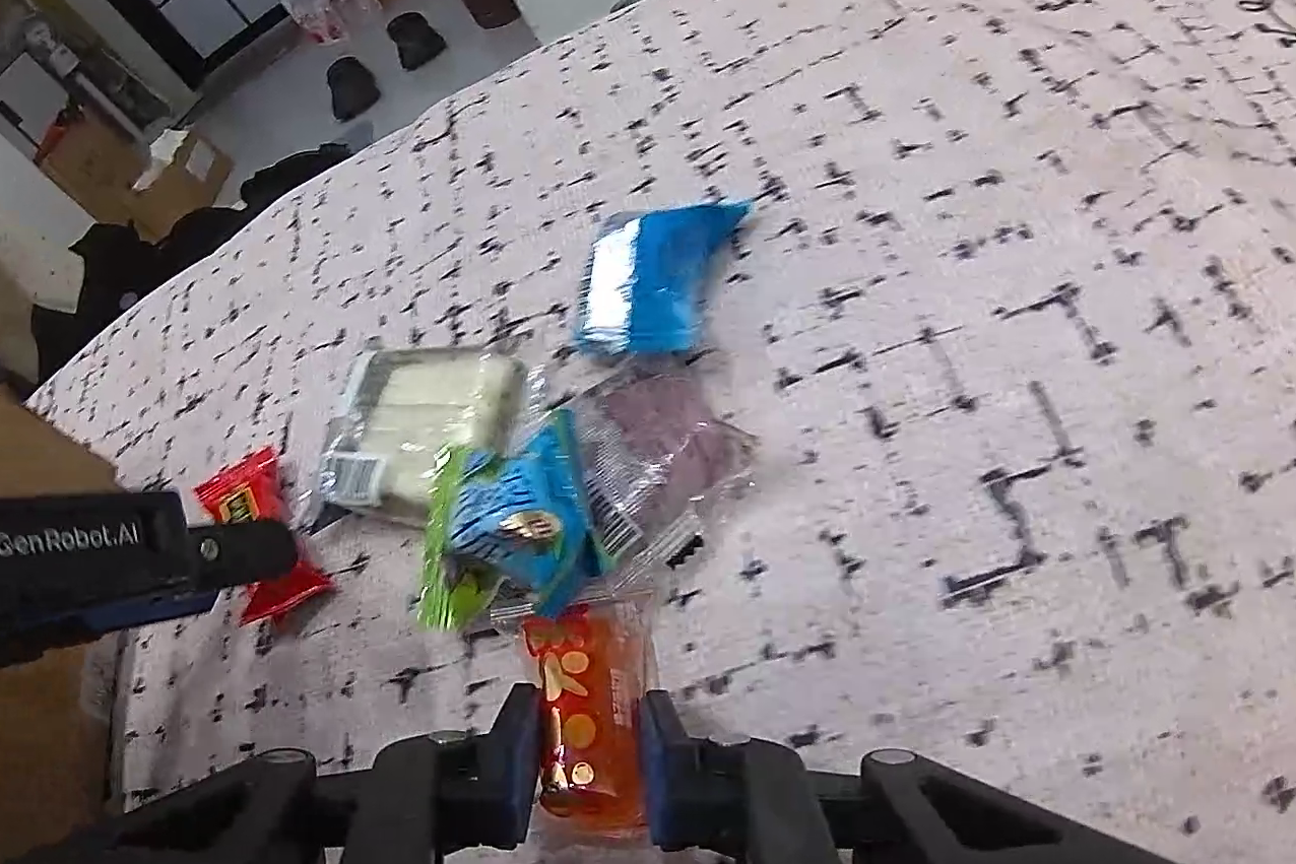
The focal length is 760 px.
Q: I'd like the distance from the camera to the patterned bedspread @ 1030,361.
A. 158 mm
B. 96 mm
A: A
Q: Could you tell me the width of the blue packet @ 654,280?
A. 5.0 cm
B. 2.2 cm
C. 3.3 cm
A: C
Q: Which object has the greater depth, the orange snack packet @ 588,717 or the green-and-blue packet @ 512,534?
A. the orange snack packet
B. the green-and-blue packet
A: B
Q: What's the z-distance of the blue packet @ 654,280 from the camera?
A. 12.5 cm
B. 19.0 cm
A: B
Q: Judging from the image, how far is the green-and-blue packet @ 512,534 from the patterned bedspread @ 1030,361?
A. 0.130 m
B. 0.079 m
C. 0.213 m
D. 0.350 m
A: A
